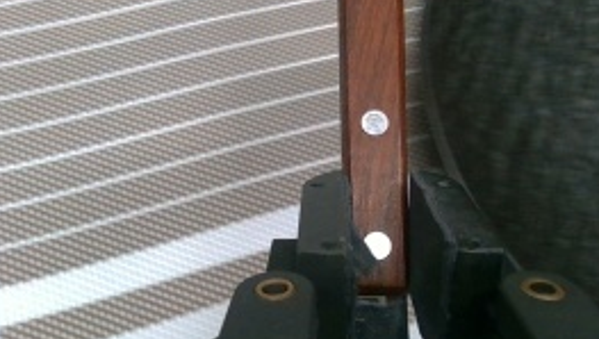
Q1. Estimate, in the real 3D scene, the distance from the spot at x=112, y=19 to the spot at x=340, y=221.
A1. Roughly 5.5 in.

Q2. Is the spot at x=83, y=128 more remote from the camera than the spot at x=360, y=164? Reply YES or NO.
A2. YES.

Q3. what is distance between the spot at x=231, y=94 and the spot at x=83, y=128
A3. Roughly 1.9 in.

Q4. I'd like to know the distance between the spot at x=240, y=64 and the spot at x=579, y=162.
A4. Roughly 4.6 in.

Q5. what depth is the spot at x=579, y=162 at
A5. Roughly 6.0 in.

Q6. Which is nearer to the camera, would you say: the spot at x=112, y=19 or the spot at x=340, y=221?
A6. The spot at x=340, y=221.

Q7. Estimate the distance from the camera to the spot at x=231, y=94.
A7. Roughly 6.8 in.

